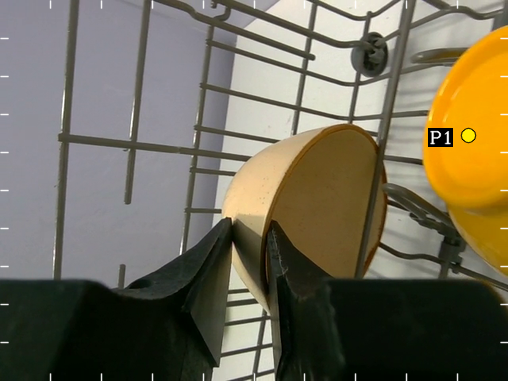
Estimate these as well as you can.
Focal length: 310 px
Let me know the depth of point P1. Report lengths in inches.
3.8 inches
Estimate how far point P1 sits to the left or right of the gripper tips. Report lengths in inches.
2.8 inches right
